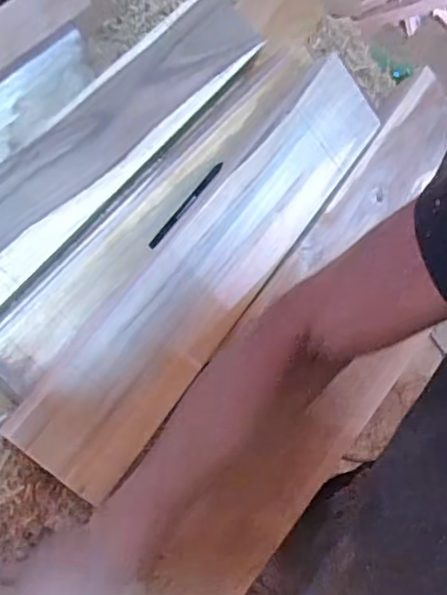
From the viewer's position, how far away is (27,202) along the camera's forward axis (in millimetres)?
630

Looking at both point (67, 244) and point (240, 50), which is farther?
point (240, 50)

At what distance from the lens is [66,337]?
0.55m

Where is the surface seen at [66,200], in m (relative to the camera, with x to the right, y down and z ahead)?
(-0.181, -0.108, 0.647)

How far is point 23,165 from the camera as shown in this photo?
2.085 feet

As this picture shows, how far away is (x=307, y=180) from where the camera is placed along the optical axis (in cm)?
67.8

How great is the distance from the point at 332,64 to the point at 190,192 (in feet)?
0.78

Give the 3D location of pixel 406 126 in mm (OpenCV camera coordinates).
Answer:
(240, -223, 792)

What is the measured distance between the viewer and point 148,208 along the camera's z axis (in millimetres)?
630

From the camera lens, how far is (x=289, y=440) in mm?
623

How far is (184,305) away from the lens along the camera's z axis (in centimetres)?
58.1

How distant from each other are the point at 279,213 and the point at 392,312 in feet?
1.02

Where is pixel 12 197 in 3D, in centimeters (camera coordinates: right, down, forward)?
(-23.5, -10.8, 62.5)

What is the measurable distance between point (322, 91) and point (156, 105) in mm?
198

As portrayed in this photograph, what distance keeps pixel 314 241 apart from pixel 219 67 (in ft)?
0.89

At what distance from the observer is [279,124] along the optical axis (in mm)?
659

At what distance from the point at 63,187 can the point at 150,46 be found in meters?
0.22

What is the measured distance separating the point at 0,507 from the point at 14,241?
11.09 inches

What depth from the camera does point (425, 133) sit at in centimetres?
81.6

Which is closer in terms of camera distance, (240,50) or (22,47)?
(22,47)
